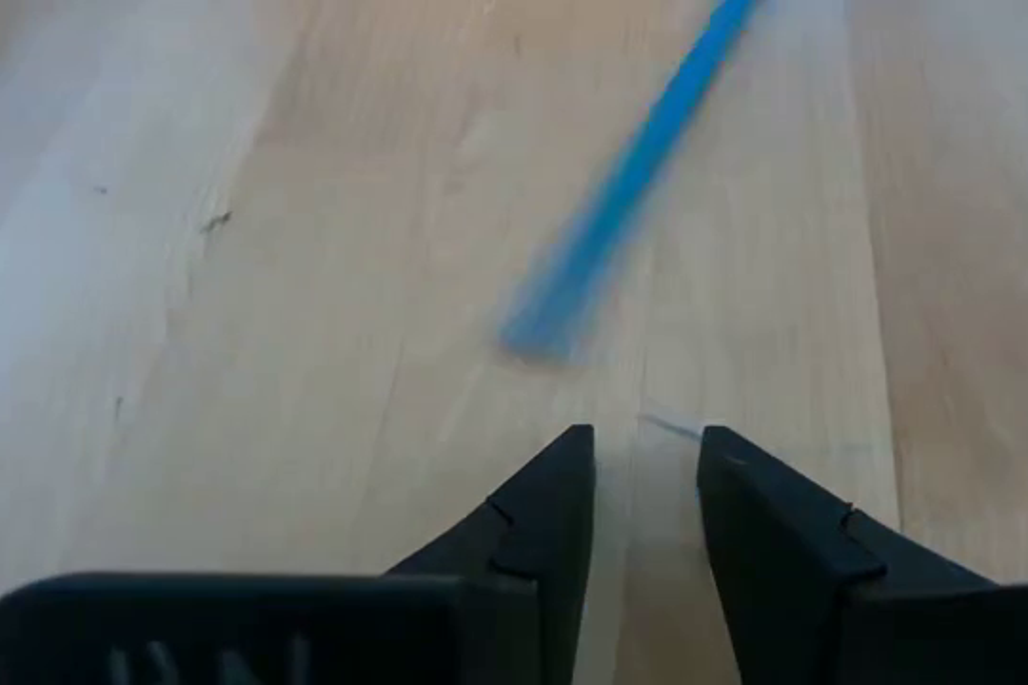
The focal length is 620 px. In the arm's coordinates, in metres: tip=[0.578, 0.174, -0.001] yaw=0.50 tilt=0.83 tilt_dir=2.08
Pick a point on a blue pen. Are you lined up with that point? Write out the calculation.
Blue pen: at (627, 172)
Spot straight below the gripper: (650, 456)
Error right in the picture: about -0.004 m
Error up in the picture: about 0.060 m
Picture right, in the arm's axes = (cos(yaw), sin(yaw)) = (cos(0.50), sin(0.50)) = (0.878, 0.479)
Picture up, in the arm's axes = (-sin(yaw), cos(yaw)) = (-0.479, 0.878)
Move = error right * picture right + error up * picture up = -0.004 * (0.878, 0.479) + 0.060 * (-0.479, 0.878) = (-0.032, 0.051) m
Goal = tip + move = (0.578, 0.174) + (-0.032, 0.051) = (0.546, 0.225) m
Length of the move = sqrt((-0.032)^2 + 0.051^2) = 0.060 m
Lined up (within 0.02 m)? 0.060 >= 0.02, so no
